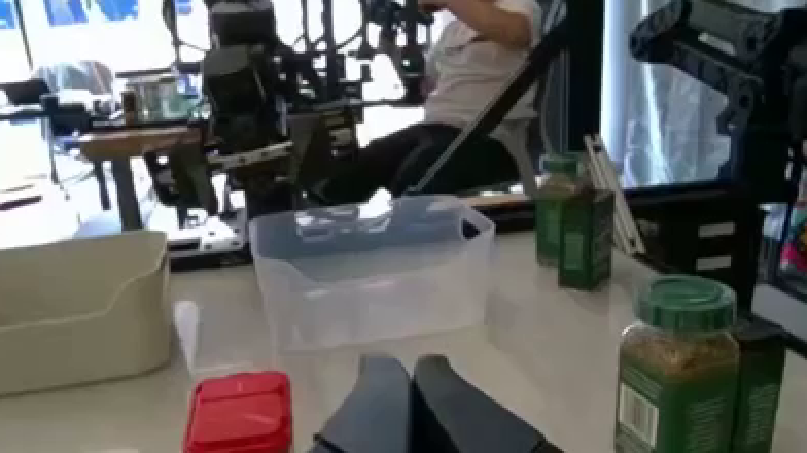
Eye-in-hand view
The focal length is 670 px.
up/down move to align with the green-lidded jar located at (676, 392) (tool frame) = 10.7 centimeters down.
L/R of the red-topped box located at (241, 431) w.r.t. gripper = Left.
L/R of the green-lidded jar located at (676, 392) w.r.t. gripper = Right.
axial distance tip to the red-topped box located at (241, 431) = 17.2 centimeters.
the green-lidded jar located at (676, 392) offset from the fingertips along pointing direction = 18.5 centimeters.
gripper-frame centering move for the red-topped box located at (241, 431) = 5.7 centimeters left and 12.1 centimeters down.
